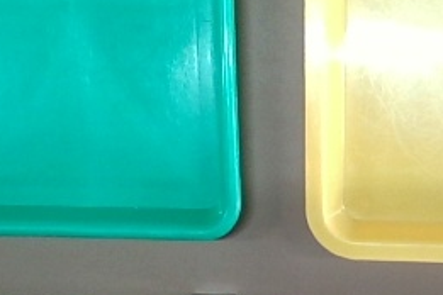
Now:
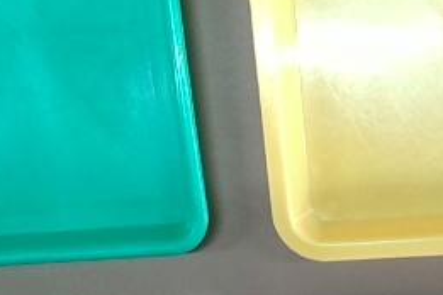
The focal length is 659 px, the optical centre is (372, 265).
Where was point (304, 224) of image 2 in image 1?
[336, 221]
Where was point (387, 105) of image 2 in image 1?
[429, 111]
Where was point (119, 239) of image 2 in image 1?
[148, 220]
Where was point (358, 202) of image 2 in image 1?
[391, 204]
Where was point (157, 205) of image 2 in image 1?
[189, 189]
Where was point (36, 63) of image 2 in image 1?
[81, 37]
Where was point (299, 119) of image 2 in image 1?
[340, 116]
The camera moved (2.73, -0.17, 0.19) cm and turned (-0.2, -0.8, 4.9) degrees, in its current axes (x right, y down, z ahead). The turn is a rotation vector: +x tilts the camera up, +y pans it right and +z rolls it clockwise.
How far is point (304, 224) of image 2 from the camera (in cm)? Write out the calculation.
Same point in image 1: (336, 221)
Lens distortion: small
With the camera's turn undone = (336, 221) rotated by (0.2, 0.8, -4.9) degrees = (341, 222)
Parallax in x = 341 - 304 = 37 px
Pixels from centre = 341 - 372 = -31 px
Depth = (focal length · move right - pixels from centre · move ahead) / parallax = (659 · 2.73 - (-31) · 0.19) / 37 = (1799.07 - (-5.89)) / 37 = 1804.96 / 37 = 48.8 cm
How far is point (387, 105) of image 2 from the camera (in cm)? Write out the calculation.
Same point in image 1: (429, 111)
Lens distortion: small
With the camera's turn undone = (429, 111) rotated by (0.2, 0.8, -4.9) degrees = (425, 104)
Parallax in x = 425 - 387 = 38 px
Pixels from centre = 425 - 372 = 53 px
Depth = (focal length · move right - pixels from centre · move ahead) / parallax = (659 · 2.73 - 53 · 0.19) / 38 = (1799.07 - 10.07) / 38 = 1789 / 38 = 47.1 cm
